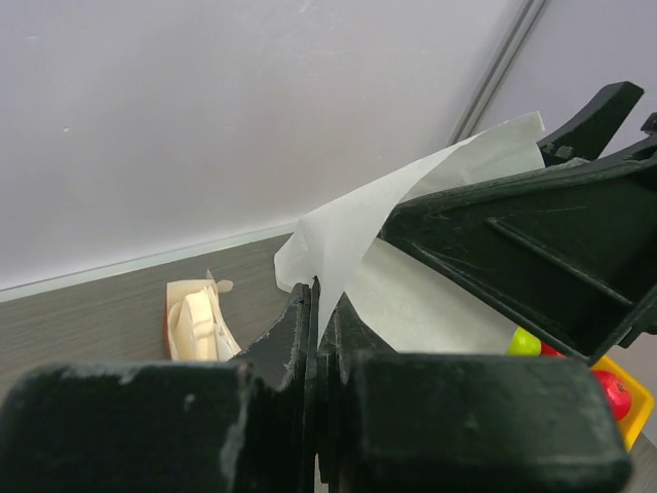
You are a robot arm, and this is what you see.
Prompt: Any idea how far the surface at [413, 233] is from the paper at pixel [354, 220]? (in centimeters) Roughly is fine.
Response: 2

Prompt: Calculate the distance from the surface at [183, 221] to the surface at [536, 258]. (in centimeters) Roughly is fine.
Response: 60

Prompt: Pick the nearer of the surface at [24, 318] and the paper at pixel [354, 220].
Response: paper at pixel [354, 220]

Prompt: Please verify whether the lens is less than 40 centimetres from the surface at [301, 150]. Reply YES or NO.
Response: NO

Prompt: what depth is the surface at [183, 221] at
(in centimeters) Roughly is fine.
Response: 65

